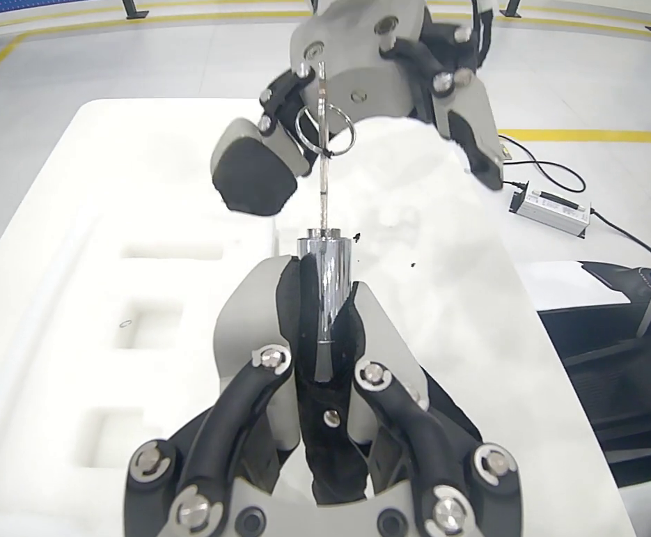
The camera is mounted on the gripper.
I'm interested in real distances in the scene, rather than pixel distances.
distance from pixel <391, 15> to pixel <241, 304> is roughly one hundred sixty-one millimetres
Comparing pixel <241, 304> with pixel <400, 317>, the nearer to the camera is pixel <241, 304>.
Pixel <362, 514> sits fifty-eight millimetres from the camera.
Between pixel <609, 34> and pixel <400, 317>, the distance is three thousand eight hundred seventeen millimetres.
